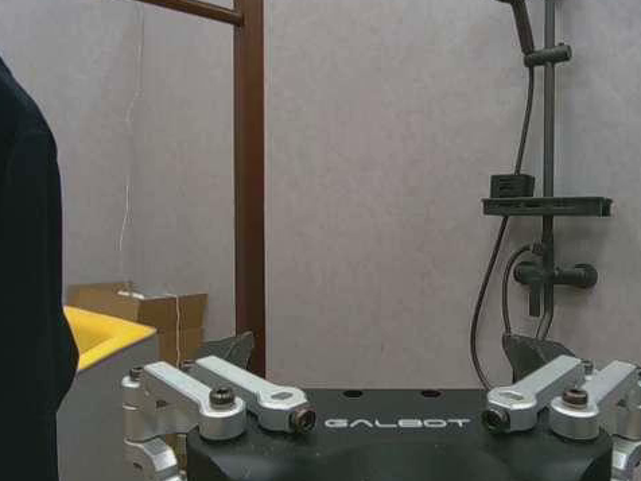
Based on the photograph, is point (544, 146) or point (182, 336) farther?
point (182, 336)

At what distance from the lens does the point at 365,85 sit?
1.667 m

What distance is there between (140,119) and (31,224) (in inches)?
89.30

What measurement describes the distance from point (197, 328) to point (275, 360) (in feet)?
1.386

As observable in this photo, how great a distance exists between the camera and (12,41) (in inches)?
87.69

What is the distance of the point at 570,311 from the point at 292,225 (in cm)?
98.8

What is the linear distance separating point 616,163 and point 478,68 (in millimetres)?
450

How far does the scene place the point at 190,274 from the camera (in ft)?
7.701

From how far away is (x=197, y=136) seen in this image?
2.298 meters

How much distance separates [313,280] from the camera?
1.840m

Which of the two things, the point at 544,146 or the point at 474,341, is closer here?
the point at 544,146

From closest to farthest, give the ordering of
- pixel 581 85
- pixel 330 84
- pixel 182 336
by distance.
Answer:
pixel 581 85
pixel 330 84
pixel 182 336

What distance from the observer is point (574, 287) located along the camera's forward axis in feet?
4.087

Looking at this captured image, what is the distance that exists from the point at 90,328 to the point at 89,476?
459 millimetres

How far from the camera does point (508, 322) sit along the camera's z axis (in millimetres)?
1282

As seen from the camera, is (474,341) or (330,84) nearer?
(474,341)

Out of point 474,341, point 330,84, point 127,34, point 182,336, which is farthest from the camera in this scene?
point 127,34

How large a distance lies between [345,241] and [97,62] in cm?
159.3

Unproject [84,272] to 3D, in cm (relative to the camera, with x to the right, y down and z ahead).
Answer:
(-108.2, 14.6, 248.1)

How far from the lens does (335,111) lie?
1.755 meters

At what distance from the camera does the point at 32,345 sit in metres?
0.507

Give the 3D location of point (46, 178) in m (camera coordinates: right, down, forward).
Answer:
(-0.264, -0.060, 0.520)

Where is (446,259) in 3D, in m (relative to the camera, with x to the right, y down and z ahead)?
(0.358, 0.053, 1.484)
